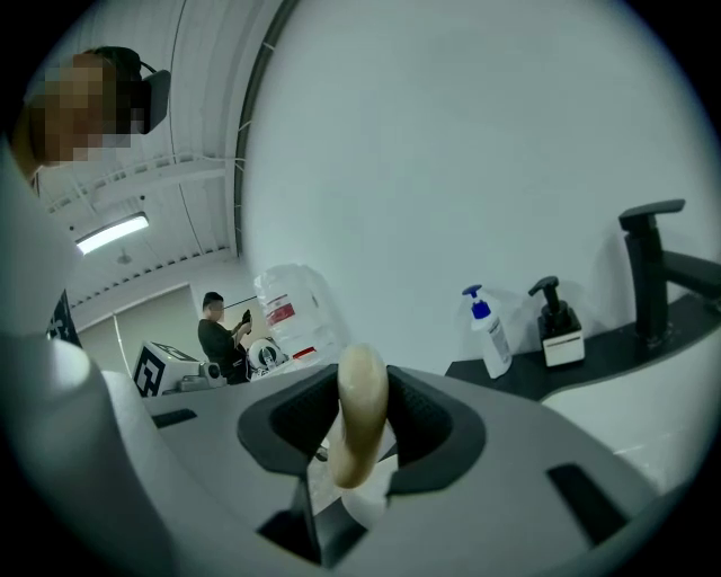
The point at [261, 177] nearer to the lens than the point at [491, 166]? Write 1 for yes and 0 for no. 0
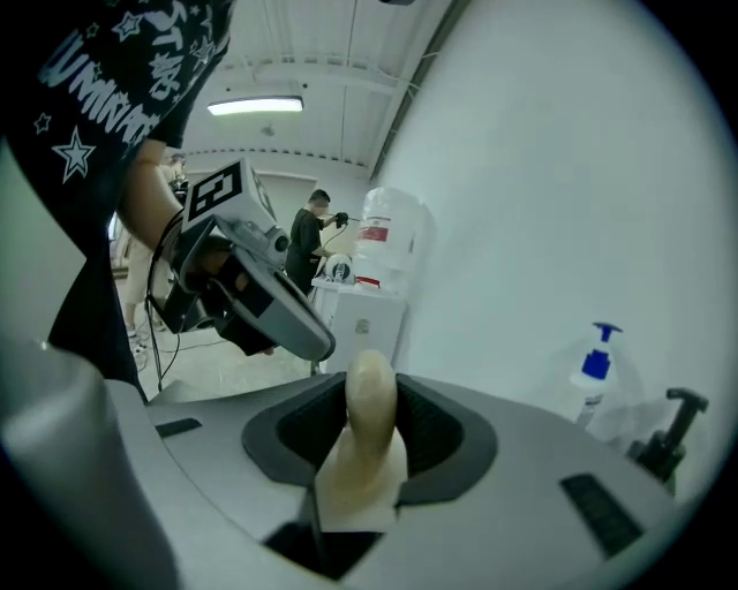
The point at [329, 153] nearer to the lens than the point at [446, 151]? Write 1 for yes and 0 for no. 0
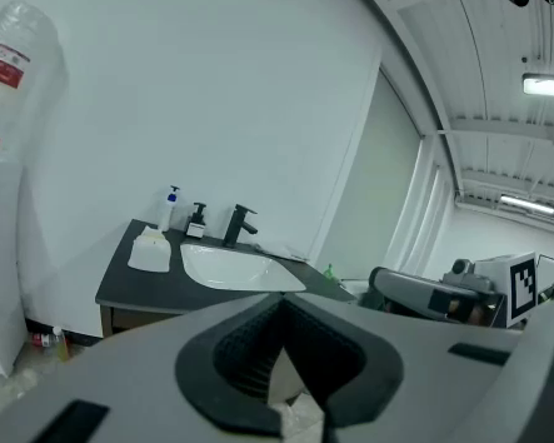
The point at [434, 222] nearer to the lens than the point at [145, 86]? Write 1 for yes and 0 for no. 0
